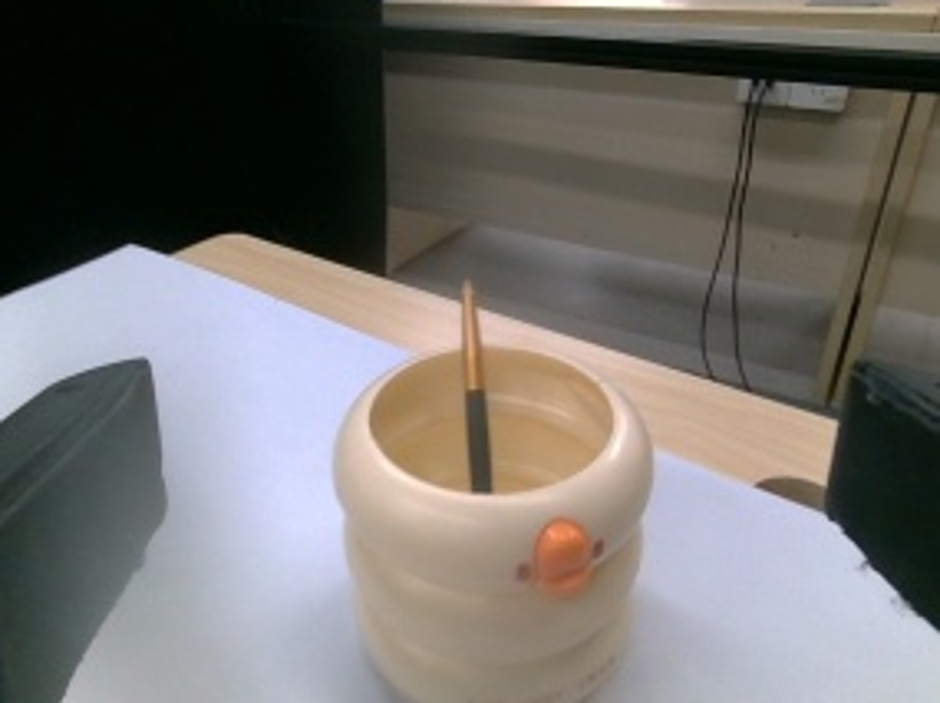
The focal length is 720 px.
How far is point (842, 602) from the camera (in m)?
0.276
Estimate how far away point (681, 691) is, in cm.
24.9
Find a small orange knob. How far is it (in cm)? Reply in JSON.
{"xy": [562, 549], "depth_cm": 19.2}
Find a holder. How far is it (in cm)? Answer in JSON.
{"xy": [493, 552], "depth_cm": 19.3}
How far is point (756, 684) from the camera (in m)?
0.249
